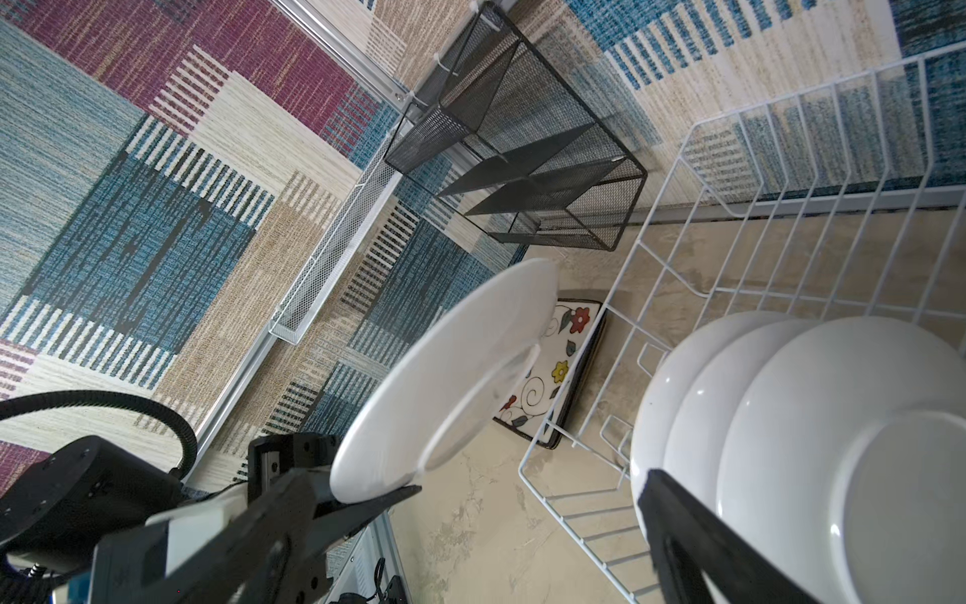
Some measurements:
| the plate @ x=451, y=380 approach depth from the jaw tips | 3.3 in. |
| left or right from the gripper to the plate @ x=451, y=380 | Left. |
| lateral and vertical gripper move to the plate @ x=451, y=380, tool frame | Left 0.5 in, down 1.3 in. |
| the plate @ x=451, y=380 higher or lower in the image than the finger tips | Higher. |
